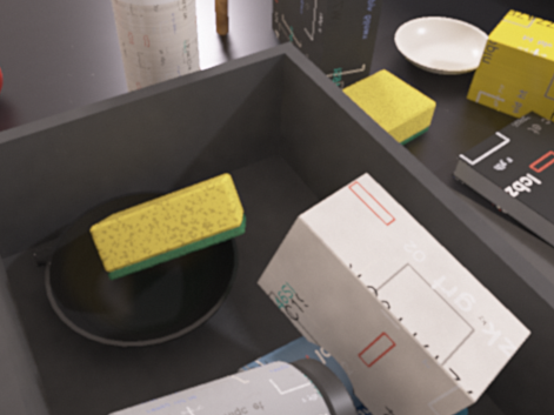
Query: distance from the bowl near (138,294) to the box near (391,308)?
a: 13 centimeters b: 23 centimeters
Result: b: 23 centimeters
Query: In terms of distance from the camera, does the bowl near (138,294) exceed the box near (391,308)?
a: No b: Yes
Result: b: Yes
Query: At what distance from the camera does point (35,258) appear?
a: 47 centimeters b: 30 centimeters
Result: a: 47 centimeters
Query: How far is point (73,387) from where the picture was taken?
a: 42 centimeters b: 80 centimeters
Result: a: 42 centimeters
Query: How far away from the viewer does point (232,245) sit?
a: 27 centimeters b: 46 centimeters
Result: b: 46 centimeters
Query: depth from camera for point (269,212)
a: 54 centimeters b: 88 centimeters c: 33 centimeters d: 145 centimeters
Result: a: 54 centimeters
Query: Who is nearer to the camera, point (381,296) or point (159,266)?
a: point (381,296) b: point (159,266)
Result: a: point (381,296)
